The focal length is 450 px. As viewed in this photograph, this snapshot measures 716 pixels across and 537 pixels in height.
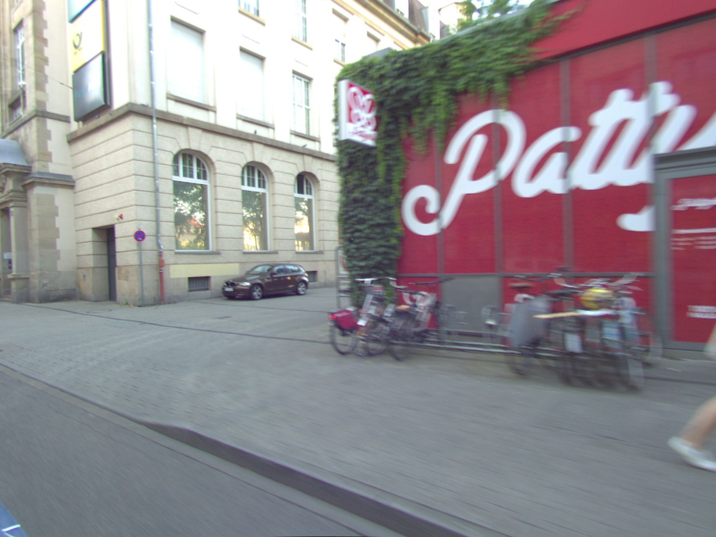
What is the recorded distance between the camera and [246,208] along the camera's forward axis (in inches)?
820

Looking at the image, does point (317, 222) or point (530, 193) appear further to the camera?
point (317, 222)

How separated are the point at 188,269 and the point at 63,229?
6.45m

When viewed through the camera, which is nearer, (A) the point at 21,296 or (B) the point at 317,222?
(A) the point at 21,296

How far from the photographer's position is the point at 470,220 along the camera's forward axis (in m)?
7.66

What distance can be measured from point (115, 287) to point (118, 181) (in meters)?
4.63

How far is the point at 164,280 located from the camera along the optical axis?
16.7 m

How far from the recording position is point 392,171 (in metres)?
8.41

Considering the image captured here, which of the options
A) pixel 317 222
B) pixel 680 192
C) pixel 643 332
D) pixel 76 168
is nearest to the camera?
pixel 643 332

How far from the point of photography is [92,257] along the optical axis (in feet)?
59.9

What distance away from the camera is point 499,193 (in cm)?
739

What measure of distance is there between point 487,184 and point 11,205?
67.0 ft

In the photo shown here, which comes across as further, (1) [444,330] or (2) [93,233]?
(2) [93,233]

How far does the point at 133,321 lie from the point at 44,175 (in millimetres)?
10638

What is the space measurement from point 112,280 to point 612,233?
18557 mm

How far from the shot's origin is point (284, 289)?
18.6 m

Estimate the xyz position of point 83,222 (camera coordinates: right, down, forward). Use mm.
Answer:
(-11856, -1922, 18576)

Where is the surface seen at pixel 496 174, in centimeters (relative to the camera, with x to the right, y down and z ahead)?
(223, -148, 739)

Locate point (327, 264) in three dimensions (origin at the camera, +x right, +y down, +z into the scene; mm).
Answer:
(-1694, -233, 24529)

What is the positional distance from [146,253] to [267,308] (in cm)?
538

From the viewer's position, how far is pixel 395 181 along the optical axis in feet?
27.5

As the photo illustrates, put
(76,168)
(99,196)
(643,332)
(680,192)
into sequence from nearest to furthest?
(643,332)
(680,192)
(99,196)
(76,168)

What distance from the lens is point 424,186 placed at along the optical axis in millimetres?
8177
